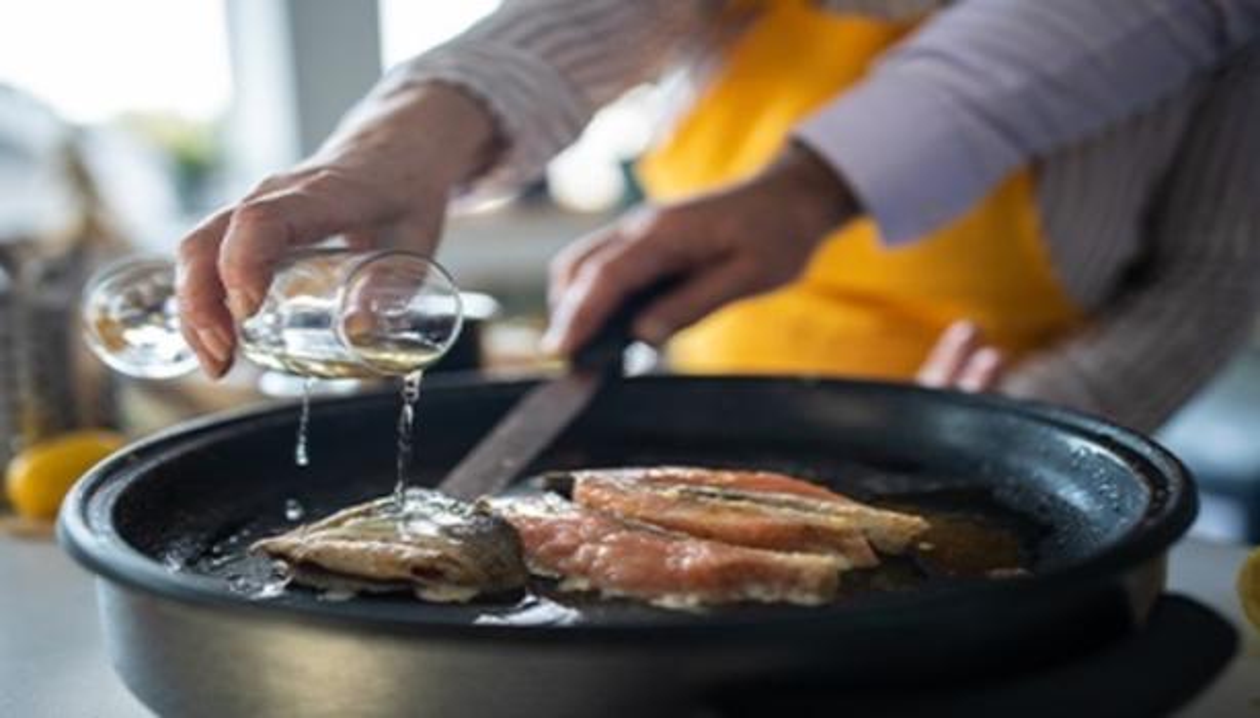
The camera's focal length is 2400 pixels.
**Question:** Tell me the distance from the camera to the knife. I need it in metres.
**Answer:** 0.999 m

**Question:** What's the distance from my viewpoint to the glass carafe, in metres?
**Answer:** 0.866 m

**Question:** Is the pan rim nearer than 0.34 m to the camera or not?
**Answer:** No

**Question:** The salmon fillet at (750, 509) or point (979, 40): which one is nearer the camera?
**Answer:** The salmon fillet at (750, 509)

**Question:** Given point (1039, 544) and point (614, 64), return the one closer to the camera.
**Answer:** Point (1039, 544)

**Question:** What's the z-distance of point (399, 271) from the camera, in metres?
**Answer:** 0.839 m

